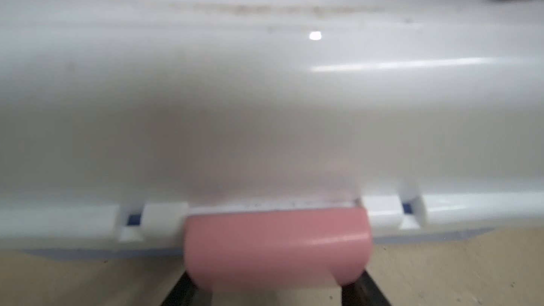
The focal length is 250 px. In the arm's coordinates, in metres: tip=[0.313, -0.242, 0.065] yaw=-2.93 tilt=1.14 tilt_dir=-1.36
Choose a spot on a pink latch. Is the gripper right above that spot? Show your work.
Pink latch: pixel (276, 249)
Where the gripper would land: (272, 269)
Offset right in the picture ≈ -0.001 m
Offset up in the picture ≈ -0.003 m
Picture right, in the arm's axes = (cos(yaw), sin(yaw)) = (cos(-2.93), sin(-2.93)) = (-0.978, -0.210)
Picture up, in the arm's axes = (-sin(yaw), cos(yaw)) = (0.210, -0.978)
Move = offset right × picture right + offset up × picture up = -0.001 × (-0.978, -0.210) + (-0.003) × (0.210, -0.978) = (0.000, 0.003) m
Target = tip + move = (0.313, -0.242) + (0.000, 0.003) = (0.313, -0.239) m
Length of the move = √(0.000² + 0.003²) = 0.003 m
Lined up (within 0.02 m)? 0.003 < 0.02, so yes
